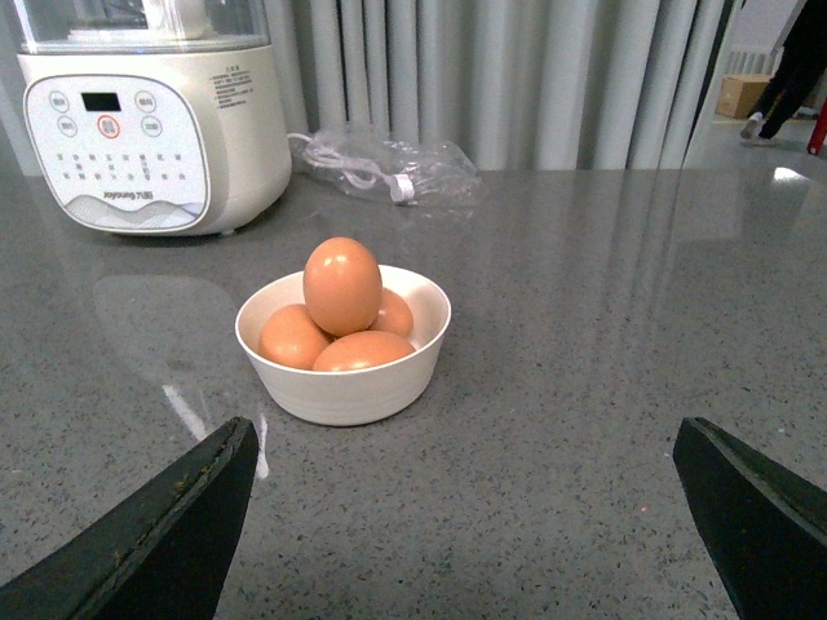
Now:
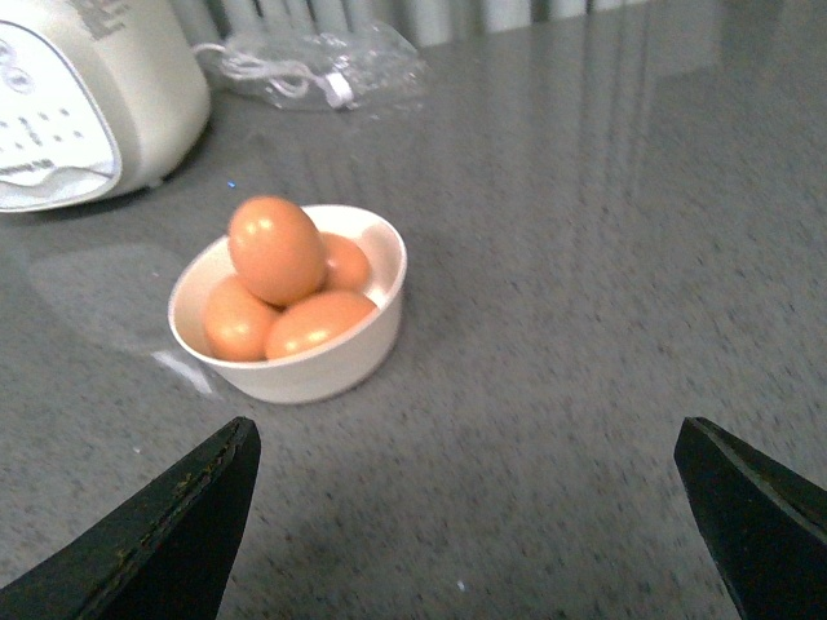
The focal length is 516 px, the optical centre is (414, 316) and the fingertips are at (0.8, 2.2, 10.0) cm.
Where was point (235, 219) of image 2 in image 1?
[314, 251]
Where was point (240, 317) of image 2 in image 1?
[296, 336]
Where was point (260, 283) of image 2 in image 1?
[322, 310]
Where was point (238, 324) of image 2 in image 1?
[292, 341]
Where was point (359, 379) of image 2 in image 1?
[387, 414]
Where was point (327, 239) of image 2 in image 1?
[381, 292]
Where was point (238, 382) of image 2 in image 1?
[278, 391]
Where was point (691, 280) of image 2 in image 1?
[701, 388]
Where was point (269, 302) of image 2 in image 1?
[323, 330]
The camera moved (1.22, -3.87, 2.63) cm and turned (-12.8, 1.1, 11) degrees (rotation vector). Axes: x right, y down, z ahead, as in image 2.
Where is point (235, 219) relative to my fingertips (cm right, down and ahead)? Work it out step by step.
In image 1: (314, 251)
Lens distortion: small
Corrected for the turn = (314, 251) rotated by (12.8, -1.1, -11) degrees = (276, 152)
Parallax in y = 152 - 219 = -67 px
Pixels from centre = 152 - 316 = -164 px
Depth = (focal length × move down - pixels from centre × move ahead) / parallax = (516 × (-3.87) - (-164) × 2.63) / (-67) = (-1996.92 - (-431.32)) / (-67) = -1565.6 / (-67) = 23.4 cm
Right of the camera = (x - centre x) × depth / focal length = (235 - 414) × 23.4 / 516 = -8.1 cm
Down from the camera = (y - centre y) × depth / focal length = (219 - 316) × 23.4 / 516 = -4.4 cm
Offset = (right, down, depth) - fingertips = (-8.1, -4.4, 23.4) - (0.8, 2.2, 10.0) = (-8.9, -6.6, 13.4) cm
Would closing now pinch that exact spot? no
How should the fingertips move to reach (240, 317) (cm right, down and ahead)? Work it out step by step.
In image 1: (296, 336)
Lens distortion: small
Corrected for the turn = (296, 336) rotated by (12.8, -1.1, -11) degrees = (279, 244)
Parallax in y = 244 - 317 = -73 px
Pixels from centre = 244 - 316 = -72 px
Depth = (focal length × move down - pixels from centre × move ahead) / parallax = (516 × (-3.87) - (-72) × 2.63) / (-73) = (-1996.92 - (-189.36)) / (-73) = -1807.56 / (-73) = 24.8 cm
Right of the camera = (x - centre x) × depth / focal length = (240 - 414) × 24.8 / 516 = -8.4 cm
Down from the camera = (y - centre y) × depth / focal length = (317 - 316) × 24.8 / 516 = 0.0 cm
Offset = (right, down, depth) - fingertips = (-8.4, 0.0, 24.8) - (0.8, 2.2, 10.0) = (-9.2, -2.2, 14.8) cm
Would closing now pinch that exact spot? no
